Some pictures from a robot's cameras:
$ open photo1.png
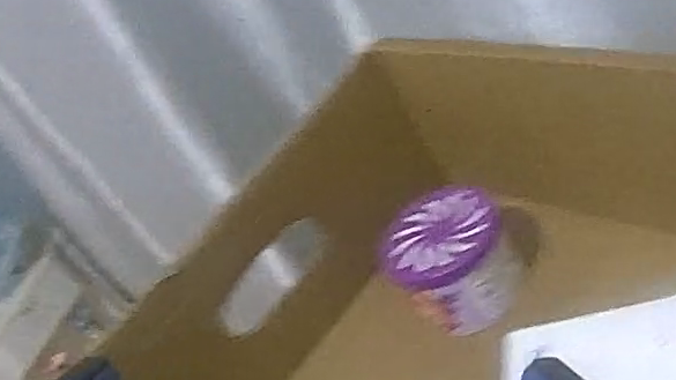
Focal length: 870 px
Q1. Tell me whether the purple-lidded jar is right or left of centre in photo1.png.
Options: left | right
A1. right

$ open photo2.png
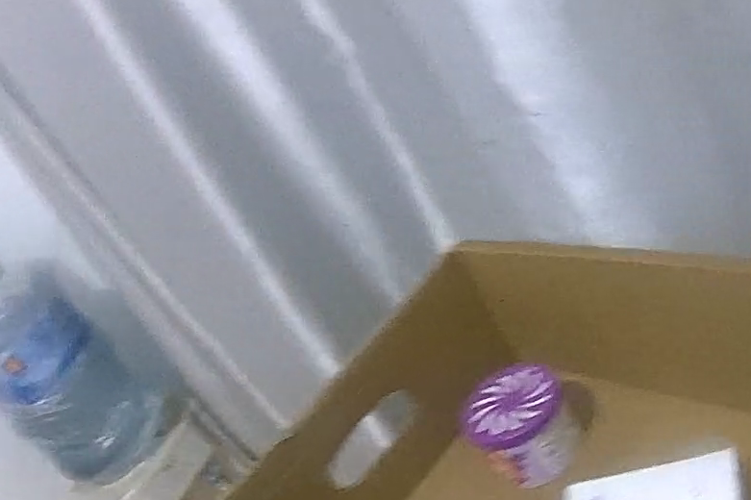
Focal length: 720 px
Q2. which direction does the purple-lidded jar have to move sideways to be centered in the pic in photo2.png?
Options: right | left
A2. left

